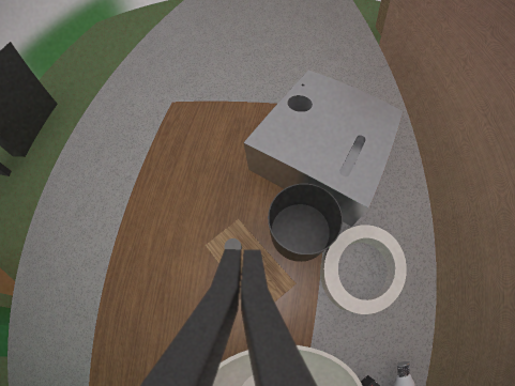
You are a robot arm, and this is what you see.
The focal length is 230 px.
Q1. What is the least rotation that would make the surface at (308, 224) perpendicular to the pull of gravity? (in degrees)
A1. 0

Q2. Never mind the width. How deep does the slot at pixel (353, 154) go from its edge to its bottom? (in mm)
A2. 14

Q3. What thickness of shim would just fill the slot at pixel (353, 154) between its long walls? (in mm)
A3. 13

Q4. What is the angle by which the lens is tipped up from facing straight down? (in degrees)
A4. 26

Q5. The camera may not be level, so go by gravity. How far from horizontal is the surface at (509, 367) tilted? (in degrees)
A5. 90

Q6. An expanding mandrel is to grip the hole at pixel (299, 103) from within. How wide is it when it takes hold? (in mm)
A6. 36

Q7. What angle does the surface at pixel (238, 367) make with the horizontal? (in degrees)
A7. 58

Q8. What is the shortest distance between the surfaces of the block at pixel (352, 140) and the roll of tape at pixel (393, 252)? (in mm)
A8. 6

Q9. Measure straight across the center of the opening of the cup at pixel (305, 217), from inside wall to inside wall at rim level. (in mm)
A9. 79

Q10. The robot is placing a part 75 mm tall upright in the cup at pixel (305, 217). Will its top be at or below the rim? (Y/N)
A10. N.

